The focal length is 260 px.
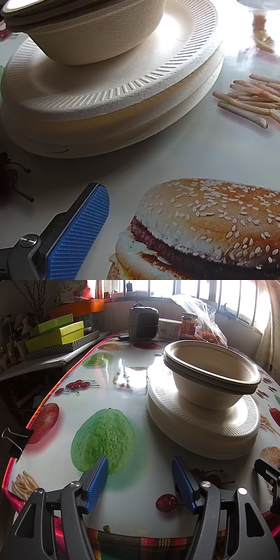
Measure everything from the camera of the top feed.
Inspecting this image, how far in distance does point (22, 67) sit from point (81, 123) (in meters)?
0.10

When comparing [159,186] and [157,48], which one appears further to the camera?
[157,48]

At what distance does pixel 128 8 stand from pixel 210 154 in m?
0.09

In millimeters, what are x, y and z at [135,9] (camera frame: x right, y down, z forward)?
(-6, -70, 128)

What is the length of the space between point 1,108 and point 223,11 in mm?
224

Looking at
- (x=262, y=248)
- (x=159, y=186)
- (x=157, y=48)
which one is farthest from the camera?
(x=157, y=48)

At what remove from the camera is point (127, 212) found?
121 millimetres

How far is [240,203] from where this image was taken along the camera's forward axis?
0.359 ft

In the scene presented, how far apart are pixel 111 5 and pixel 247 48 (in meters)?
0.12

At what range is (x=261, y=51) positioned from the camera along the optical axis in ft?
0.55

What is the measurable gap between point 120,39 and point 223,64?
0.248 feet

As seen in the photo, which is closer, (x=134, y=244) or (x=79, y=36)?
(x=134, y=244)

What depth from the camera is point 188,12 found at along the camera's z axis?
0.598 feet

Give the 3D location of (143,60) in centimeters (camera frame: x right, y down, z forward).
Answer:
(0.1, -5.1, 16.3)

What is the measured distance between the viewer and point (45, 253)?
0.07 meters

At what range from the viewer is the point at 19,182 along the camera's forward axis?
0.15 meters

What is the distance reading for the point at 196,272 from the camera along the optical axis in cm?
9.6

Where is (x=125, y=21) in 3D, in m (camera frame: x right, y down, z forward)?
(-0.011, -0.064, 0.133)

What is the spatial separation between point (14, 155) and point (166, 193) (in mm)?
108

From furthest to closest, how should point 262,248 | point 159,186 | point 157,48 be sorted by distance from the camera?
point 157,48
point 159,186
point 262,248

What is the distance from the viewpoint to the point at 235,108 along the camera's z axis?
0.14 metres

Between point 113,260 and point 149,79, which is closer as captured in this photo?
point 113,260

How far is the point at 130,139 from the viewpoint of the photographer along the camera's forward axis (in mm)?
130
